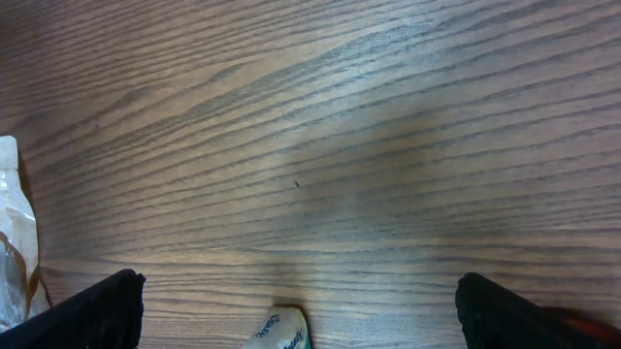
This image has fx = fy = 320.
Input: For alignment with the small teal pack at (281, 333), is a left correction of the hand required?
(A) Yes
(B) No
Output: (A) Yes
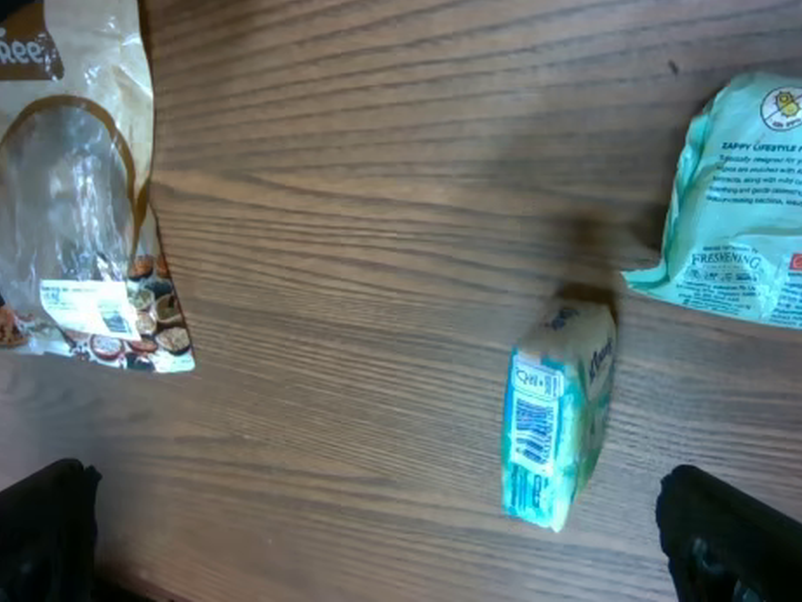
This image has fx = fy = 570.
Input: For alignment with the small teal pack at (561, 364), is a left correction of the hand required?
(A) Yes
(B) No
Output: (B) No
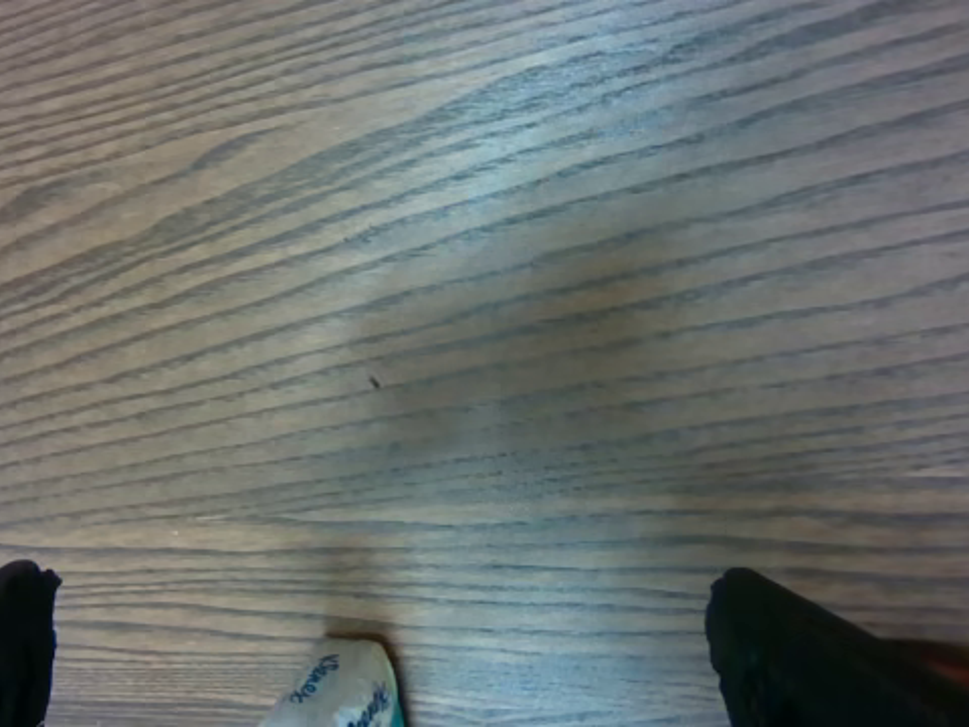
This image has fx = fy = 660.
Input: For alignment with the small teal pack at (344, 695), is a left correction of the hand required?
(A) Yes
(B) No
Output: (A) Yes
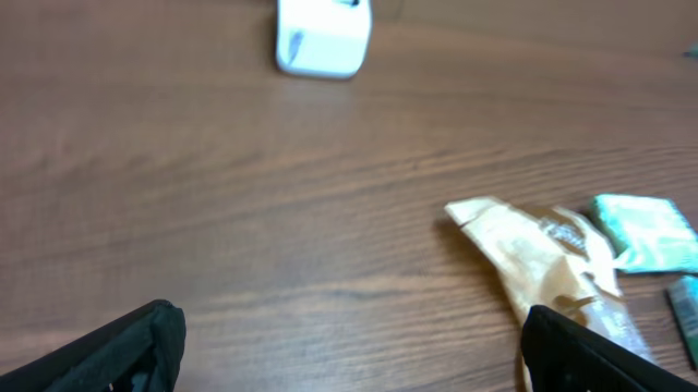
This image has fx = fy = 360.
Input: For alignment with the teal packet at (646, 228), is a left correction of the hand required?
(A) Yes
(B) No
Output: (B) No
